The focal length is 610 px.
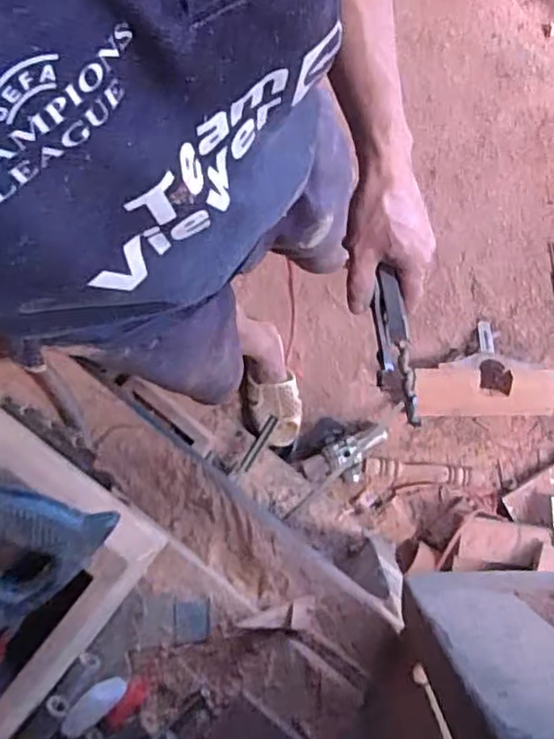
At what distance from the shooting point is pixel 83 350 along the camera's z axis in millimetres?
584

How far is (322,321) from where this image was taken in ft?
4.32

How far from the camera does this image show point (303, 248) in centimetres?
73.1

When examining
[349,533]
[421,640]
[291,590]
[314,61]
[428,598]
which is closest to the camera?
[314,61]

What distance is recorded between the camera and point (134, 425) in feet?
2.02

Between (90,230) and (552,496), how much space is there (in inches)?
45.20

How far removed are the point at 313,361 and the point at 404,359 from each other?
0.79m

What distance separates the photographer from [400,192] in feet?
1.63

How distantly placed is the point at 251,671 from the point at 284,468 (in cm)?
65.2

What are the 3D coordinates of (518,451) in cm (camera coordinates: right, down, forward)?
(52.1, 17.6, 125.8)

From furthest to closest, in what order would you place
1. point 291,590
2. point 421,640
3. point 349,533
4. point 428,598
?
point 349,533
point 291,590
point 421,640
point 428,598

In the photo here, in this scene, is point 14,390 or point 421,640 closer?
point 421,640

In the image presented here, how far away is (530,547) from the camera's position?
3.667ft

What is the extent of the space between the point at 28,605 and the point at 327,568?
0.24 m

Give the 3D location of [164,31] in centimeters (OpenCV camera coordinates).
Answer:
(-4.0, -12.5, 22.6)

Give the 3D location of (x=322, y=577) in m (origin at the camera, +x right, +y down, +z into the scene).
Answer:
(0.047, 0.185, 0.577)

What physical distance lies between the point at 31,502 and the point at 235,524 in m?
0.20

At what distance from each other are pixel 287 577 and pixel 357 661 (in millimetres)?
92

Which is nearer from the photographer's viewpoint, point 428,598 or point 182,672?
point 428,598

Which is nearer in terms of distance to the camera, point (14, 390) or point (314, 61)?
point (314, 61)

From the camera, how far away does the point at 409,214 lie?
50.0 cm

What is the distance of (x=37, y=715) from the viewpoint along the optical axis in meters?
0.52

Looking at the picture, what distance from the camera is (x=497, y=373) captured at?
1.23 m
